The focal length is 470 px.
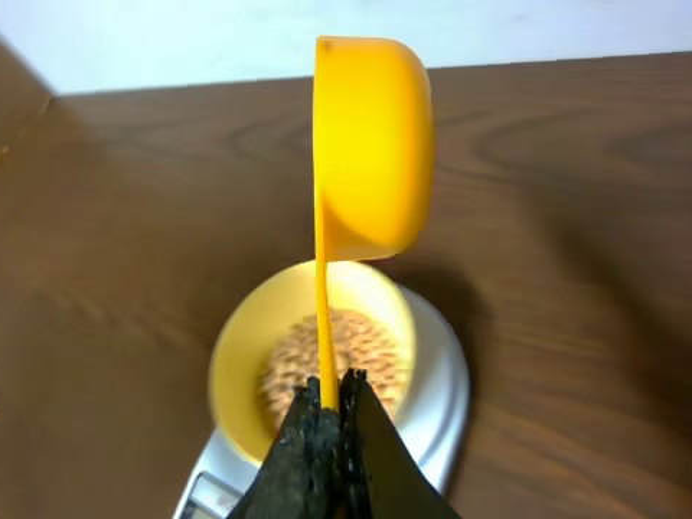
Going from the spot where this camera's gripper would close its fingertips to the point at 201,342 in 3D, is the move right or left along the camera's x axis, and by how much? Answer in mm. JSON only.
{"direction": "left", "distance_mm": 118}

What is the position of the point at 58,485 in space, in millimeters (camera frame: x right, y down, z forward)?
(-232, 182, 363)

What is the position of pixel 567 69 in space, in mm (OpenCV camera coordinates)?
(192, -165, 415)

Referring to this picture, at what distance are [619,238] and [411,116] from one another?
25.6cm

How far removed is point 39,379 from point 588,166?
1.703ft

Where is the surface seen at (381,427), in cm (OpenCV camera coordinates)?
(0.5, 2.6, 7.4)

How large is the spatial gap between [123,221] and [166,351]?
0.210m

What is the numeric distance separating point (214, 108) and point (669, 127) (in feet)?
1.602

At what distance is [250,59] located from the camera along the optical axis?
0.572 m

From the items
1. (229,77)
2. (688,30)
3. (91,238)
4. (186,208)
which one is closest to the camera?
(688,30)

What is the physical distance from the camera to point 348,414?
0.082 m

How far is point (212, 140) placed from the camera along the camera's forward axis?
55.8cm

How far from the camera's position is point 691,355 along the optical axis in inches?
10.44

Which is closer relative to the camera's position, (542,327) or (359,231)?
(359,231)

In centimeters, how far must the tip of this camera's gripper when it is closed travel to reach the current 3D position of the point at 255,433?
18.3

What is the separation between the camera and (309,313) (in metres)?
0.307

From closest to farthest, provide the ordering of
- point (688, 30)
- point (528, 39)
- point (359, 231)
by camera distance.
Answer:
point (359, 231)
point (688, 30)
point (528, 39)

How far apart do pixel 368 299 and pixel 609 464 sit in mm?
152

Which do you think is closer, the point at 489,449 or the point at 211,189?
the point at 489,449

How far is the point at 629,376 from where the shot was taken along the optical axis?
27.0cm

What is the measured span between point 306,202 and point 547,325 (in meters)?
0.235

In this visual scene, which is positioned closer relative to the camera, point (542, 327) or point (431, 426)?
point (431, 426)

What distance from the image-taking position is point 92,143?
0.676m

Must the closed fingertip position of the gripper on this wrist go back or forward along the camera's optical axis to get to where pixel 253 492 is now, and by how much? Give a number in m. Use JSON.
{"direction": "back", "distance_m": 0.033}

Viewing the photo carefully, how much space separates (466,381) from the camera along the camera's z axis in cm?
28.0

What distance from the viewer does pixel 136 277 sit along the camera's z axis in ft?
1.537

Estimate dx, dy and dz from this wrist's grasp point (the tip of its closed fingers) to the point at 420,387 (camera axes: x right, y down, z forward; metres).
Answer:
(0.047, 0.037, 0.172)
